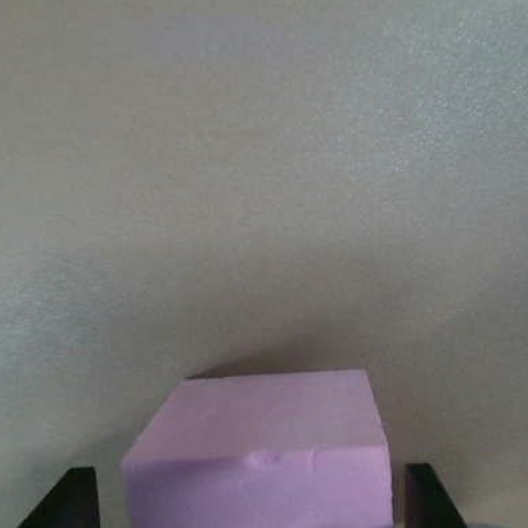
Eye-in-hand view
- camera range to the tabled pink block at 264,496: 12 cm
